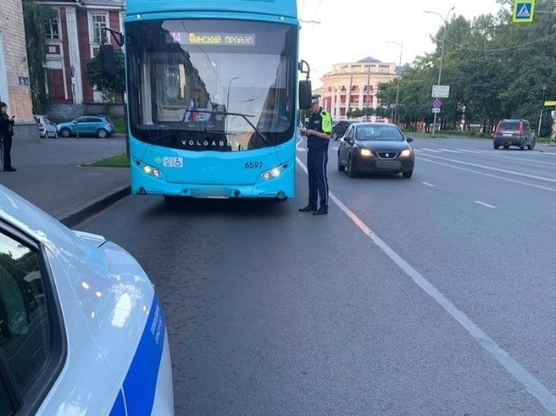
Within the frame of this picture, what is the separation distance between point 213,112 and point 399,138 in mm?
8353

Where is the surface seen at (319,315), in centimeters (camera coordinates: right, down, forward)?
(37, 97, 424)

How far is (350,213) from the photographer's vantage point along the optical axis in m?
8.76

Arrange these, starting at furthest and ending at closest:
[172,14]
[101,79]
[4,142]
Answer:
1. [101,79]
2. [4,142]
3. [172,14]

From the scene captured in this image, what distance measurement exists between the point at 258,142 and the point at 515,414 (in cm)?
549

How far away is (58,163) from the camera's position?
47.4 feet

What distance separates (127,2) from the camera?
7523 mm

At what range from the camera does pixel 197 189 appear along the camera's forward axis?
7.61 metres

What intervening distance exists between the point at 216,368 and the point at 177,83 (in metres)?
5.35

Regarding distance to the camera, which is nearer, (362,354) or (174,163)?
(362,354)

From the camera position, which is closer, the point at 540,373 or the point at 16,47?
the point at 540,373

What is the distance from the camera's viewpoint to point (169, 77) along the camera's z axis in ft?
24.6

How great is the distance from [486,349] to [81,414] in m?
3.33

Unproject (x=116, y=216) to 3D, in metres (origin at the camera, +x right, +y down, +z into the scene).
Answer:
(-2.83, 0.15, 8.12)

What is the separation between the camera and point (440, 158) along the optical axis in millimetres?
22714

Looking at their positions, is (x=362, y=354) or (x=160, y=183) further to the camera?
(x=160, y=183)

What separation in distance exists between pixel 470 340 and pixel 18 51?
25277 mm

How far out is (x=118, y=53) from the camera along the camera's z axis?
3536 centimetres

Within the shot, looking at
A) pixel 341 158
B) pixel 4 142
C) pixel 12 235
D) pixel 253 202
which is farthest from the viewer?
pixel 341 158

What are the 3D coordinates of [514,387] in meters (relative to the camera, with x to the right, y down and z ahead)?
(1.56, 1.19, 3.18)

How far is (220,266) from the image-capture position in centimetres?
554

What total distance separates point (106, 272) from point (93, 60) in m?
37.5

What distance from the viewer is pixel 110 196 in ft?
30.0
